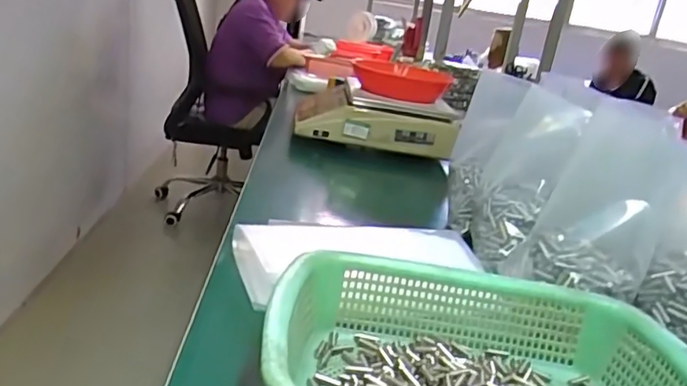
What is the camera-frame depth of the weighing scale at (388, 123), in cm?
128.8
